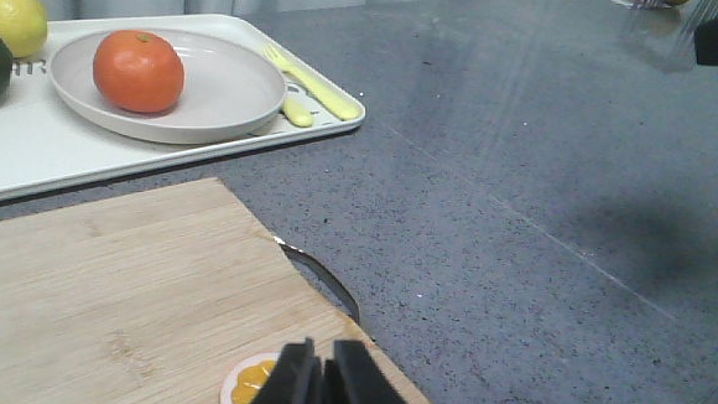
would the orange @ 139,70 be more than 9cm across nope
